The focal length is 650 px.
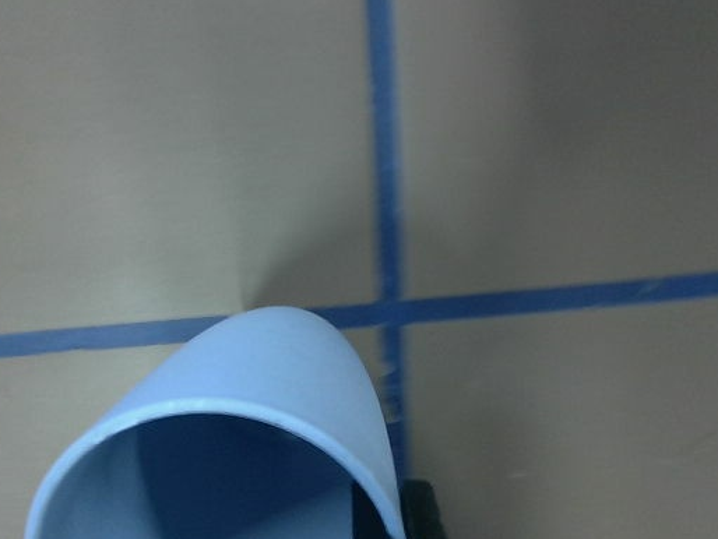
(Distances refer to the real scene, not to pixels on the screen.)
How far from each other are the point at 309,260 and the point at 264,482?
0.094 meters

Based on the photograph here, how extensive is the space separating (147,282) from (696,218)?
22.7 cm

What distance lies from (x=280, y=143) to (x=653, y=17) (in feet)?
0.495

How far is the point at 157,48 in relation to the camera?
25.5cm

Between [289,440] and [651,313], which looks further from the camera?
[651,313]

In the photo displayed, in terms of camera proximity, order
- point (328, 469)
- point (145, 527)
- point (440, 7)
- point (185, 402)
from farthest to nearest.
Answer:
point (440, 7) → point (328, 469) → point (145, 527) → point (185, 402)

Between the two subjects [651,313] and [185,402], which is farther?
[651,313]

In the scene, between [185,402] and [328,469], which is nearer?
[185,402]

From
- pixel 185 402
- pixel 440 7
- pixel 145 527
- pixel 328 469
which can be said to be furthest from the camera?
pixel 440 7

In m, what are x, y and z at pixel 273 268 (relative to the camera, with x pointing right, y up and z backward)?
(-0.036, 0.000, -0.269)

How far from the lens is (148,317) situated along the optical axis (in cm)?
27.2

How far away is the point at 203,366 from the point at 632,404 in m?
0.205

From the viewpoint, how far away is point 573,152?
0.262 meters

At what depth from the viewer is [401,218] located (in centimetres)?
26.6

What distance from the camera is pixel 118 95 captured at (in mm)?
258

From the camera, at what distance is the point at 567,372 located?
276mm

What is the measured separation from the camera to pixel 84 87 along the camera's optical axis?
0.257 meters

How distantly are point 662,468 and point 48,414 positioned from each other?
270 mm

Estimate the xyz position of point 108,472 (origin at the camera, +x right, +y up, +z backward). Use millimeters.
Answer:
(-64, -52, -162)

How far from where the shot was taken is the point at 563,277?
270 millimetres

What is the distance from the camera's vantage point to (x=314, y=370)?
16.2cm

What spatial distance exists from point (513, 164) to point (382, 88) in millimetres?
60

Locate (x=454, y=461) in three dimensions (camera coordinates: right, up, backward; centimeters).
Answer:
(4.2, -8.4, -28.3)
